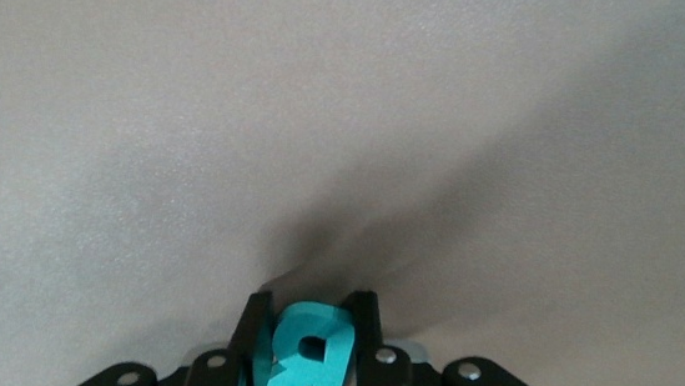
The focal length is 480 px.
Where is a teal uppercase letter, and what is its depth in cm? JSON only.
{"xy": [315, 335], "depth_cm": 14.1}
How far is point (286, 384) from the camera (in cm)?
14.2
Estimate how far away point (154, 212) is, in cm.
15.6
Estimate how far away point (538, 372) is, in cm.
15.6
